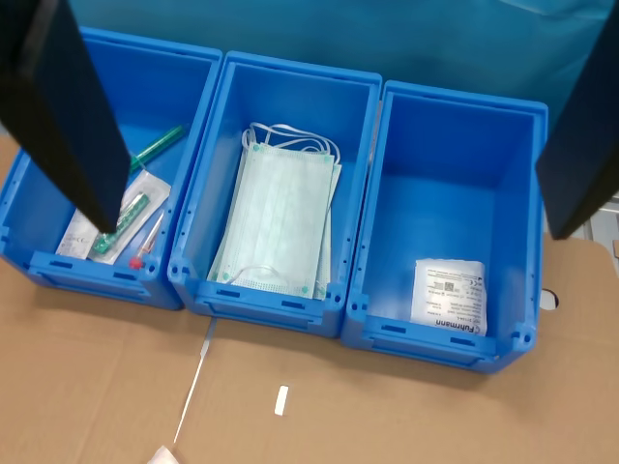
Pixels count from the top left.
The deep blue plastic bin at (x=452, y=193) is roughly 5.8 inches across.
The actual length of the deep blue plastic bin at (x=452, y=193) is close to 9.7 inches.
